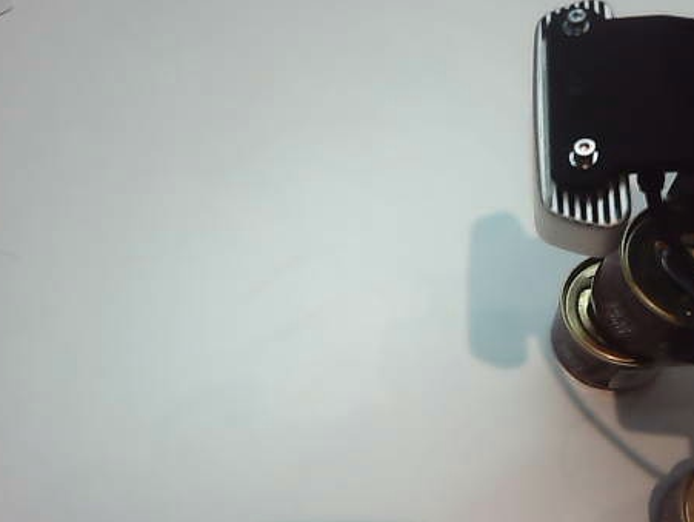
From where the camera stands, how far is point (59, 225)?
39.9 cm

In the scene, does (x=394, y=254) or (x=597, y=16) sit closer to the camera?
(x=597, y=16)

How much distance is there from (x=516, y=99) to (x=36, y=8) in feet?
1.077

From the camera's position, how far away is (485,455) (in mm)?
308

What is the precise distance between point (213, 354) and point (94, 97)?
196mm

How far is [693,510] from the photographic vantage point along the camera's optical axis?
25.5cm

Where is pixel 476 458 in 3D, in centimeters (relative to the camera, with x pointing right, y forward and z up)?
(5.8, 30.7, -8.8)

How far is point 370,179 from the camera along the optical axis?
15.24 inches

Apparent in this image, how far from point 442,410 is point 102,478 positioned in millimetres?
162

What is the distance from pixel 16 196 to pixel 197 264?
4.89 inches

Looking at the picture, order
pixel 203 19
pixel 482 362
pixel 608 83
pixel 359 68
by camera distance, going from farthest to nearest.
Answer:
pixel 203 19
pixel 359 68
pixel 482 362
pixel 608 83

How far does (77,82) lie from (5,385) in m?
0.199

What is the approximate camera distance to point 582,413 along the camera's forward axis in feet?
1.019

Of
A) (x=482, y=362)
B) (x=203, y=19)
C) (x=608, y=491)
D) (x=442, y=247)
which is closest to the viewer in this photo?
(x=608, y=491)

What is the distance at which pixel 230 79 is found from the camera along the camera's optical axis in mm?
435

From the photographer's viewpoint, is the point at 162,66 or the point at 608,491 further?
the point at 162,66

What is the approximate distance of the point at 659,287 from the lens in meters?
0.245

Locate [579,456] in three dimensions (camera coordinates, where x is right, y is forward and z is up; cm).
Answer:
(10.2, 30.2, -8.6)

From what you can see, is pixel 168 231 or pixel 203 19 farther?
pixel 203 19

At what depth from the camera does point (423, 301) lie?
0.348 metres

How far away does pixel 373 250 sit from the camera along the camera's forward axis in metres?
0.365

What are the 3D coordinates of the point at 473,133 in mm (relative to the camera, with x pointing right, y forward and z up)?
(70, 393, 71)

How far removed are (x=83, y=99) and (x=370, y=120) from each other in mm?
181
